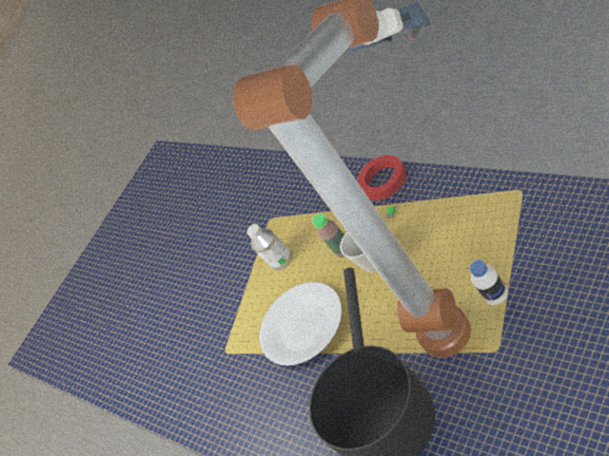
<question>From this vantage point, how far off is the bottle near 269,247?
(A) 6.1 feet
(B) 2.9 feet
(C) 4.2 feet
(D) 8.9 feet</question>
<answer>A</answer>
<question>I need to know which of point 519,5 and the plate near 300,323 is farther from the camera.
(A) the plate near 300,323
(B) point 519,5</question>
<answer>B</answer>
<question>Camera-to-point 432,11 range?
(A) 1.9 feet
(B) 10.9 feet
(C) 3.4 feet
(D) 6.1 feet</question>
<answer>B</answer>
